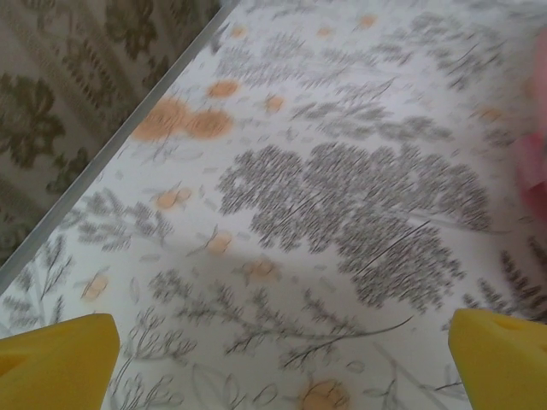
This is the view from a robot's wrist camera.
Find the distance between the surface at (204, 268) and the camera.
17.8 centimeters.
Find the distance between the surface at (192, 334) and the camera.
16.0 centimeters.
Find the distance between the surface at (23, 14) and the camera.
22.2 centimeters.
